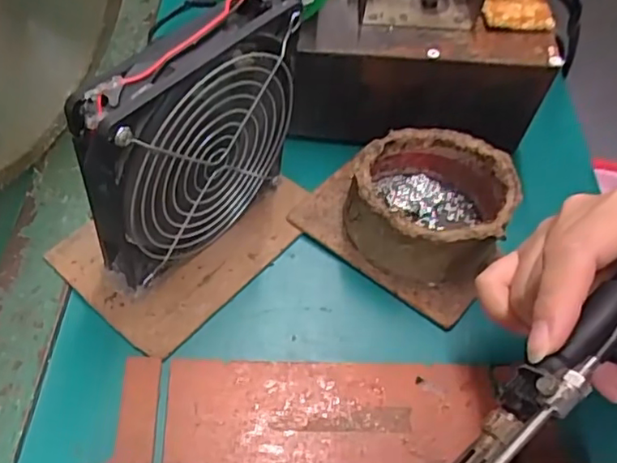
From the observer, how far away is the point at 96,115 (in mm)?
217

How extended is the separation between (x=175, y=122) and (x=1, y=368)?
0.155 metres

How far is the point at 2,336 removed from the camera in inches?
10.97

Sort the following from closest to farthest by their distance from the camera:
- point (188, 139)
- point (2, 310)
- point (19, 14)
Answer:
point (188, 139) < point (2, 310) < point (19, 14)

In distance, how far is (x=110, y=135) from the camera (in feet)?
0.705

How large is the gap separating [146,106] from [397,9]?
0.655 ft

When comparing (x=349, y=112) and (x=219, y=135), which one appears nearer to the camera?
(x=219, y=135)

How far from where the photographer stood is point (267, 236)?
1.121 ft

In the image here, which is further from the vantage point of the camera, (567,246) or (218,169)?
(218,169)

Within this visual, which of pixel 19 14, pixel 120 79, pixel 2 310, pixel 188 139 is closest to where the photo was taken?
pixel 120 79

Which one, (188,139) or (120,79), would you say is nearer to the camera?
(120,79)

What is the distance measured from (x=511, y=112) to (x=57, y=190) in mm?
278

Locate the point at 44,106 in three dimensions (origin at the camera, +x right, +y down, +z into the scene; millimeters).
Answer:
(-172, -82, 358)

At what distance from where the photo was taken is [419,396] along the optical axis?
285mm

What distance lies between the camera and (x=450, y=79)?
0.356 m

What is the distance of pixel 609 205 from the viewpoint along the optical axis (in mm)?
249

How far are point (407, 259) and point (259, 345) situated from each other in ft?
0.296

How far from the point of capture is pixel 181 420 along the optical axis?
0.260m

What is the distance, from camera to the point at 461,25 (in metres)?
0.368

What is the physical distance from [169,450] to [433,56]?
0.257 meters

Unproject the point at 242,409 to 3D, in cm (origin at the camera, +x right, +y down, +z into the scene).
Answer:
(-3.2, 8.6, 26.8)

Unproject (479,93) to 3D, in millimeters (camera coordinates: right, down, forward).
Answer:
(93, -76, 358)

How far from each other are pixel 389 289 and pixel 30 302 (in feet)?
0.651
